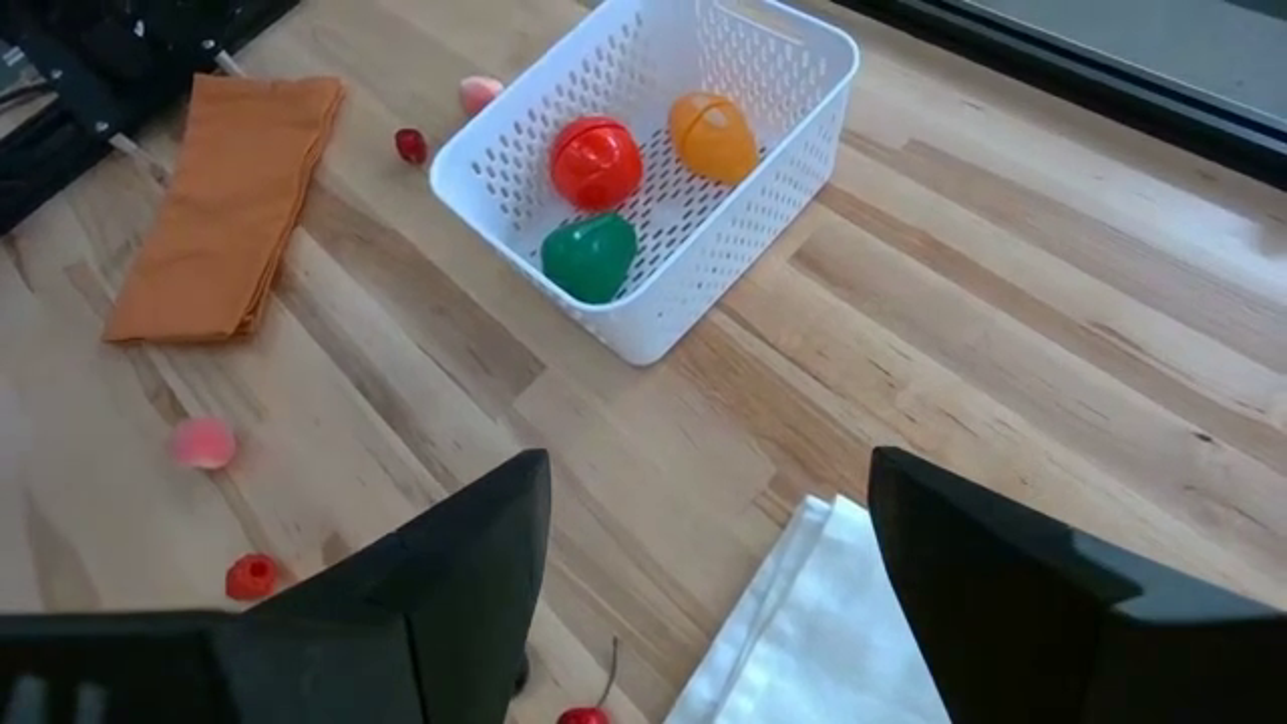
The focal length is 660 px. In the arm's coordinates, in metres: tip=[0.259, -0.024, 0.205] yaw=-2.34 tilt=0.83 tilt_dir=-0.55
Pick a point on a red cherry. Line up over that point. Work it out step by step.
Red cherry: at (409, 139)
Spot straight below the gripper: (787, 600)
Gap right in the picture ~ -0.231 m
Gap up in the picture ~ 0.305 m
Picture right, in the arm's axes = (cos(yaw), sin(yaw)) = (cos(-2.34), sin(-2.34)) = (-0.696, -0.718)
Picture up, in the arm's axes = (-sin(yaw), cos(yaw)) = (0.718, -0.696)
Move = gap right * picture right + gap up * picture up = -0.231 * (-0.696, -0.718) + 0.305 * (0.718, -0.696) = (0.380, -0.046) m
New position = tip + move = (0.259, -0.024) + (0.380, -0.046) = (0.639, -0.070) m
Length of the move = sqrt(0.380**2 + (-0.046)**2) = 0.383 m
Lined up already (within 0.02 m)? 0.383 >= 0.02, so no
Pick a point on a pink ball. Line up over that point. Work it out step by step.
Pink ball: at (204, 443)
Spot straight below the gripper: (787, 600)
Gap right in the picture ~ -0.325 m
Gap up in the picture ~ 0.091 m
Picture right, in the arm's axes = (cos(yaw), sin(yaw)) = (cos(-2.34), sin(-2.34)) = (-0.696, -0.718)
Picture up, in the arm's axes = (-sin(yaw), cos(yaw)) = (0.718, -0.696)
Move = gap right * picture right + gap up * picture up = -0.325 * (-0.696, -0.718) + 0.091 * (0.718, -0.696) = (0.292, 0.170) m
New position = tip + move = (0.259, -0.024) + (0.292, 0.170) = (0.551, 0.146) m
Length of the move = sqrt(0.292**2 + 0.170**2) = 0.338 m
Lined up already (within 0.02 m)? 0.338 >= 0.02, so no
